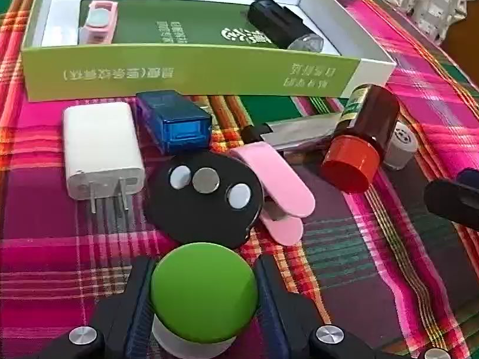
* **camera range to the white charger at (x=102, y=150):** 14.6 centimetres.
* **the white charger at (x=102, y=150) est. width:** 3.2 centimetres.
